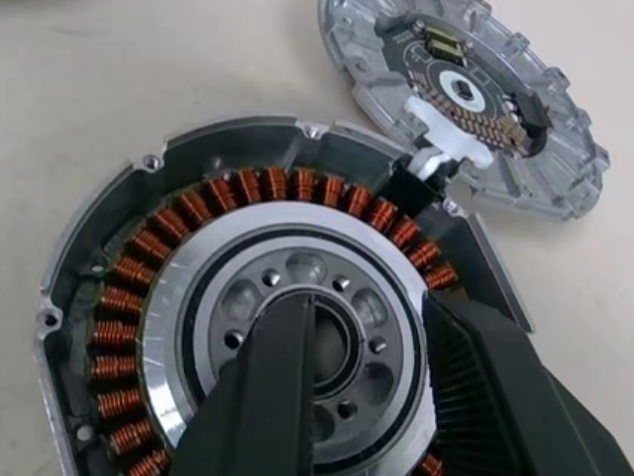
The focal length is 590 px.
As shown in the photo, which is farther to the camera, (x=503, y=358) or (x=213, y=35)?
(x=213, y=35)

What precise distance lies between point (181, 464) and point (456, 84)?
134mm

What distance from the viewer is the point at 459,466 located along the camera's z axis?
78 mm

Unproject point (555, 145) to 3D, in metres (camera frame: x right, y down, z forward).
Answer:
(0.067, -0.026, 0.168)

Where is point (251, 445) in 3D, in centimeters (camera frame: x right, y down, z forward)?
(-0.7, 2.2, 6.2)

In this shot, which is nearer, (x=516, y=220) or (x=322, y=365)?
(x=322, y=365)

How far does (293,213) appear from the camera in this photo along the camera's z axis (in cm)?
12.1

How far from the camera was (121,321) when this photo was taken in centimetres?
10.6

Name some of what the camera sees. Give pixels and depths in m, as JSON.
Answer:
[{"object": "lid", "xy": [465, 89], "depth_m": 0.166}, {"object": "motor housing", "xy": [205, 331], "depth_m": 0.105}]

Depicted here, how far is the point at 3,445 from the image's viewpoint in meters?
0.107

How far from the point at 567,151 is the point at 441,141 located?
0.054m

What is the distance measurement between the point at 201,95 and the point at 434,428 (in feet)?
0.319

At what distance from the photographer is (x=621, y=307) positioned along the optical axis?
0.172 metres

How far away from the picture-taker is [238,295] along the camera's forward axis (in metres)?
0.111

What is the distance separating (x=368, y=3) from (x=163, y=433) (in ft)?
0.394

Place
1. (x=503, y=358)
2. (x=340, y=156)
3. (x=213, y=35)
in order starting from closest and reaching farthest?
(x=503, y=358), (x=340, y=156), (x=213, y=35)

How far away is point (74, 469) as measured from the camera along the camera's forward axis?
8.6 cm

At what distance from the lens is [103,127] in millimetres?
138
